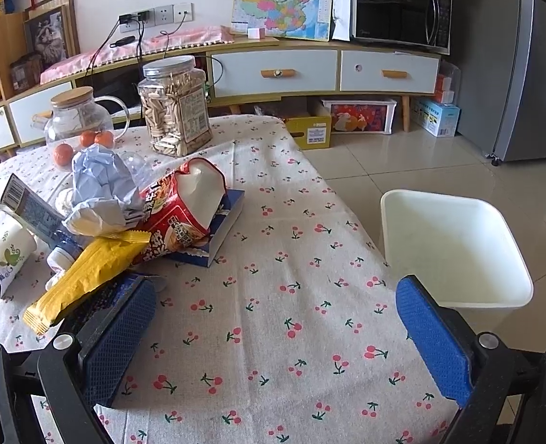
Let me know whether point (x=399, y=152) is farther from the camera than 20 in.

yes

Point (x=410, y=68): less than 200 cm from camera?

yes

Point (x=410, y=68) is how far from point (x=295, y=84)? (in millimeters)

Approximately 505 mm.

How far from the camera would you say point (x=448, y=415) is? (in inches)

Its depth is about 5.8 in.

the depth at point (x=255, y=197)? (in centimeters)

The depth is 35.6 cm.

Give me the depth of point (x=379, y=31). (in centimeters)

Somewhere near 87.2 cm.

